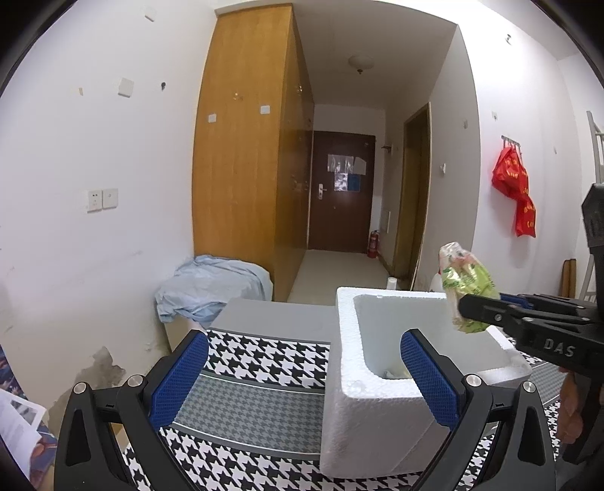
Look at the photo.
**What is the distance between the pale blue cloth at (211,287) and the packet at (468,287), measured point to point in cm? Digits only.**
119.8

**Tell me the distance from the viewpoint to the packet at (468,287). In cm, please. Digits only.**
15.1

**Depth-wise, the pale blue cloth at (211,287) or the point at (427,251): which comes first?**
pale blue cloth at (211,287)

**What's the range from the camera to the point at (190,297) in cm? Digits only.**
107.4

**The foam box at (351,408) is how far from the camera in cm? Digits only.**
12.4

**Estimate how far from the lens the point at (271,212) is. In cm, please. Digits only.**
137.9

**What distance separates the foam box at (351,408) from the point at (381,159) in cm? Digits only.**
400.1

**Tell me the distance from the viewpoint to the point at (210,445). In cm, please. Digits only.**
20.0

